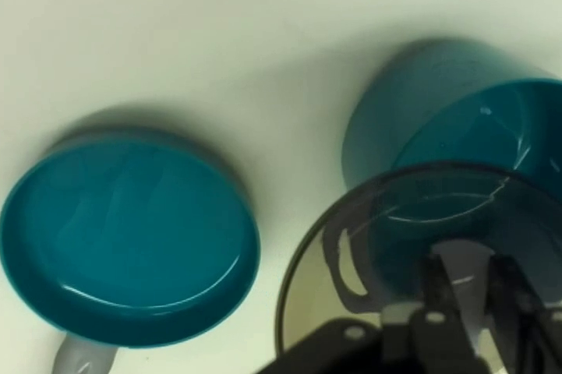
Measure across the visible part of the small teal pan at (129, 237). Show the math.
True size ≈ 10.2 cm
Opposite edges: (17, 183), (153, 346)
Size in the image = sqrt((153 - 17)^2 + (346 - 183)^2) = 212 px
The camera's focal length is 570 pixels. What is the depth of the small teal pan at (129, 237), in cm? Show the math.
Distance from the camera = focal length * true size / size in the image = 570 * 10.2 / 212 = 27.4 cm
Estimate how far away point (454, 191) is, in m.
0.181
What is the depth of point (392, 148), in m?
0.214
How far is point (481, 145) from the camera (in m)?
0.299
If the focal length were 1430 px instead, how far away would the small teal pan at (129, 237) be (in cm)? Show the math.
Distance from the camera = focal length * true size / size in the image = 1430 * 10.2 / 212 = 68.8 cm
